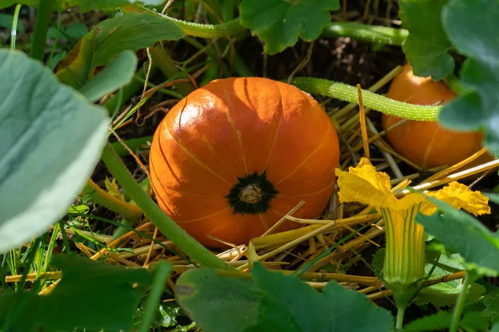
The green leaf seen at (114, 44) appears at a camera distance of 85.7 cm.
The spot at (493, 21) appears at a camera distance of 65.1 cm.
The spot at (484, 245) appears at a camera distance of 70.8 cm.
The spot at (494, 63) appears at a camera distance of 63.6 cm.
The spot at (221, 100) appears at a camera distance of 95.7 cm.
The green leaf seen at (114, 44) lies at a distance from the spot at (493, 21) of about 41.1 cm.
